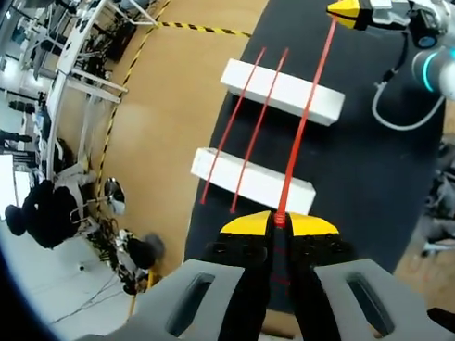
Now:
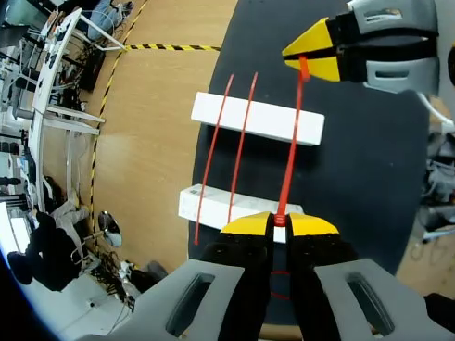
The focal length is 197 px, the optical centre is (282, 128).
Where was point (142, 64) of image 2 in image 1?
[171, 41]
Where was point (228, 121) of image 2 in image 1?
[254, 88]
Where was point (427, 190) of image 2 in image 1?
[434, 201]
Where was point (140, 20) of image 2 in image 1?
[174, 0]
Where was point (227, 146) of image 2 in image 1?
[248, 116]
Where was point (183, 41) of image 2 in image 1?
[216, 24]
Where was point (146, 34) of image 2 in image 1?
[180, 14]
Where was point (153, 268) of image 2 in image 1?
[151, 240]
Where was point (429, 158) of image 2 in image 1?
[440, 169]
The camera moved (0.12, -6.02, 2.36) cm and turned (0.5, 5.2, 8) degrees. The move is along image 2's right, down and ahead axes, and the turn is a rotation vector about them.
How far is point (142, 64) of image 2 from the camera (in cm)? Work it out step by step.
Same point in image 1: (171, 41)
Lens distortion: too large to triangulate
Depth by eye ~ 131.9 cm
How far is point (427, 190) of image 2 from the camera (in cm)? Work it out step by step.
Same point in image 1: (434, 201)
Lens distortion: too large to triangulate
Depth by eye ~ 101.6 cm
